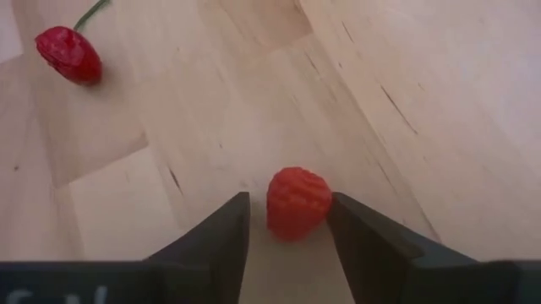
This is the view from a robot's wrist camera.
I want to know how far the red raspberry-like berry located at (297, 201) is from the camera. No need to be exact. 10 centimeters
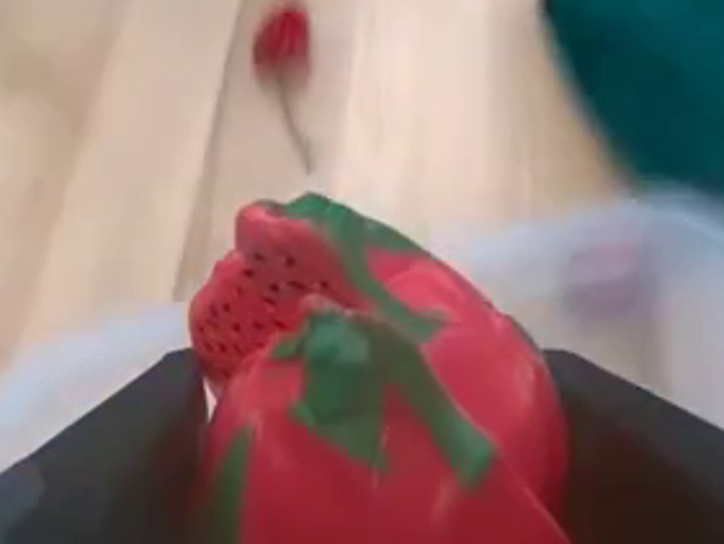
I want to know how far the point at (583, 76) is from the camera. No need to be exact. 27 centimeters
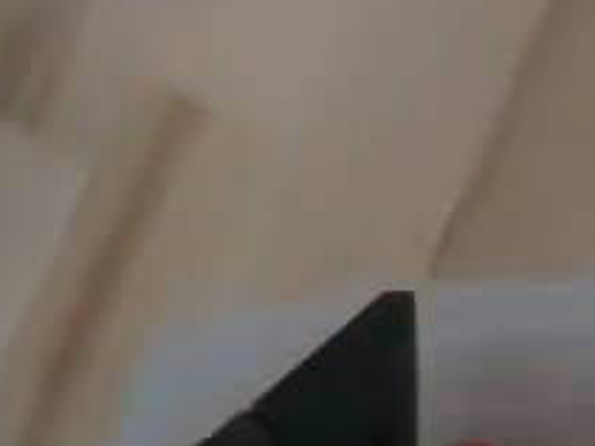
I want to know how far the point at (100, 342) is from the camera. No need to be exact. 24 centimeters
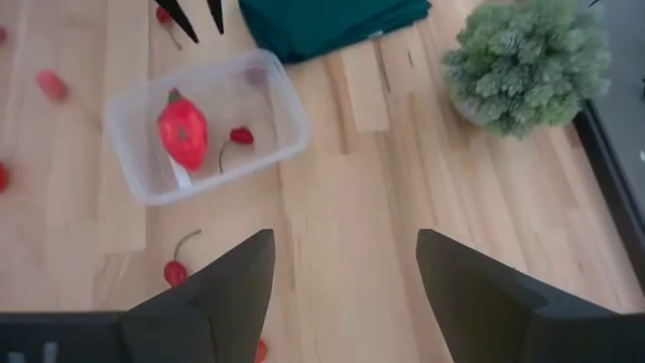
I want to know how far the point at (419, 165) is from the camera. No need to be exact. 38 centimeters
